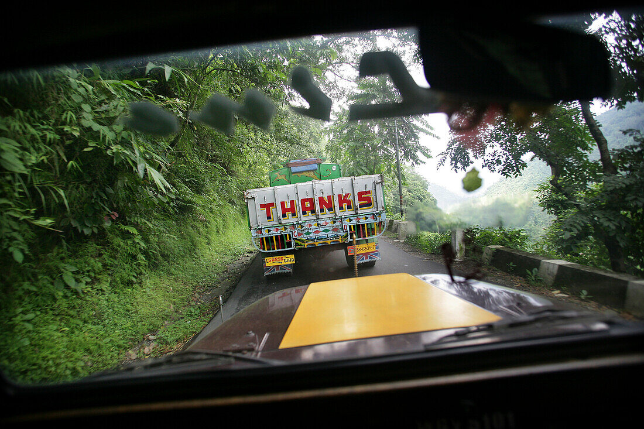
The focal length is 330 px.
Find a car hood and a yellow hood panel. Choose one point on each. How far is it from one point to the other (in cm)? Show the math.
Car hood: at (366, 318), depth ≈ 107.2 cm
Yellow hood panel: at (376, 309), depth ≈ 113.6 cm
Offset in the image plane ≈ 4.5 cm
Depth offset = 113.6 - 107.2 = 6.4 cm
Straight-line distance = √(offset in the image plane² + depth offset²) = √(4.5² + 6.4²) = 7.8 cm
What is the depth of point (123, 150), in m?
1.675
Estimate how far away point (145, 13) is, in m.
0.836
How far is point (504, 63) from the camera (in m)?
0.882
